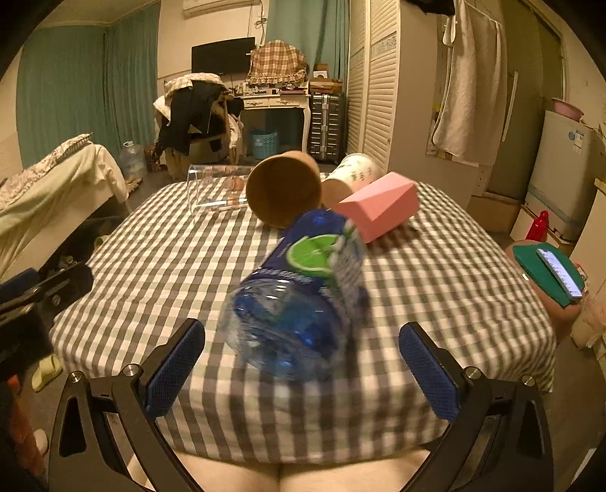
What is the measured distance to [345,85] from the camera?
1.984 meters

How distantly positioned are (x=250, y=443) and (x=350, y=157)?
1.145 ft

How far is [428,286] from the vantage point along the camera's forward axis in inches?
7.81

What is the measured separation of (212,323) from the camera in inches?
6.54

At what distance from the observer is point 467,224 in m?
0.295

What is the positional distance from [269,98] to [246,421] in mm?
2274

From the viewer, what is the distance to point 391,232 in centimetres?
27.3

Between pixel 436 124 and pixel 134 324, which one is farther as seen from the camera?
pixel 436 124

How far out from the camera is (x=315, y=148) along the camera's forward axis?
2099mm

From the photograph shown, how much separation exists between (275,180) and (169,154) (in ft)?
6.120

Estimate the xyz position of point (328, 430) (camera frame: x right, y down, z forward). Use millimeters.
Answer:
(17, 117, 121)

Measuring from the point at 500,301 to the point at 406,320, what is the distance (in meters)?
0.122

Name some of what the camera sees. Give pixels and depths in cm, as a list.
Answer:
- tabletop (435, 265): 22.1 cm

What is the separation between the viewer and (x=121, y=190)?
1.116 m

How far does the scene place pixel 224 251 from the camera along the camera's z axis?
240 millimetres

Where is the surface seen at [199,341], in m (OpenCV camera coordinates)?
(-0.049, 0.041, 0.097)

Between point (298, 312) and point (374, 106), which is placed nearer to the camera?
point (298, 312)

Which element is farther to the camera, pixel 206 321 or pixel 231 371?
pixel 206 321
